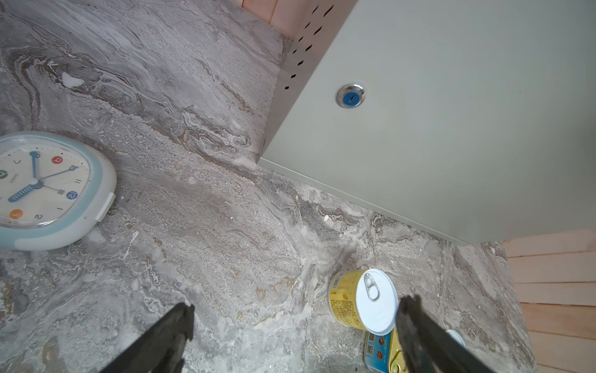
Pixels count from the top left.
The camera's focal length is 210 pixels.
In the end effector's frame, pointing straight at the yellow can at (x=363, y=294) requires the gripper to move down.
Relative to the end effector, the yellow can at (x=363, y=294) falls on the right.
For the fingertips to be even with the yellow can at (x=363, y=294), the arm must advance 12.5 centimetres.
